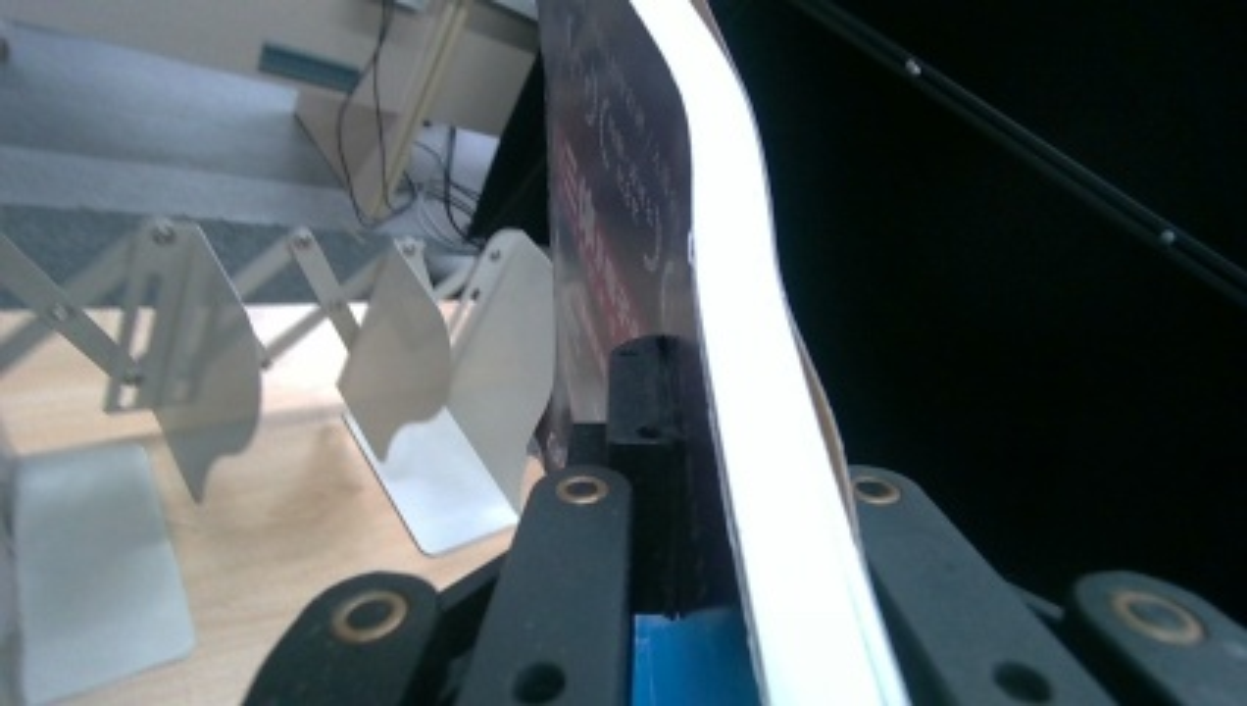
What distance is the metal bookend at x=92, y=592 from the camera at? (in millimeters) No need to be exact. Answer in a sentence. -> In camera coordinates, the metal bookend at x=92, y=592 has a depth of 310 millimetres.
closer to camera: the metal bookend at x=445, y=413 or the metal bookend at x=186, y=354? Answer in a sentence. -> For the metal bookend at x=445, y=413 versus the metal bookend at x=186, y=354, closer to the camera is the metal bookend at x=186, y=354.
